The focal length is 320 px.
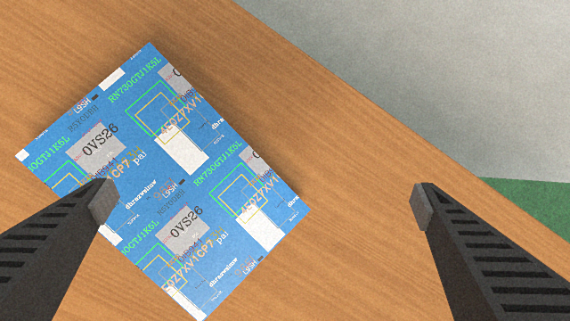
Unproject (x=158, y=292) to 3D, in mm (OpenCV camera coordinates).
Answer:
(-112, 115, 281)

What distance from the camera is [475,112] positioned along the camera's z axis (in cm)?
88.0

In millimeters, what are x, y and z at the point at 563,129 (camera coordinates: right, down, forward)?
(646, -71, 743)

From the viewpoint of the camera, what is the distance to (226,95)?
29.2 cm

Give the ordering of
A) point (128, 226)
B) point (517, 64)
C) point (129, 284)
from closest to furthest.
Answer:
point (128, 226) < point (129, 284) < point (517, 64)

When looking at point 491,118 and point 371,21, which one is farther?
point 491,118

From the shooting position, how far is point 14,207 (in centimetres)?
25.9

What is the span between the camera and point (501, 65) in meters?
0.670

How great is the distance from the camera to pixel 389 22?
0.744 m

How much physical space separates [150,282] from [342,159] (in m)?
0.208

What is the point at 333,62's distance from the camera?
3.540ft

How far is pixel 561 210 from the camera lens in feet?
4.978

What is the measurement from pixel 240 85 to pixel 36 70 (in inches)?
6.53

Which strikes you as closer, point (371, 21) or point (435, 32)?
point (435, 32)

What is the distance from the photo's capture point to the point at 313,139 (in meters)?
0.308

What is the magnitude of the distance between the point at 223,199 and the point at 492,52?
0.662 meters

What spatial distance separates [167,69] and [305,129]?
0.131 metres
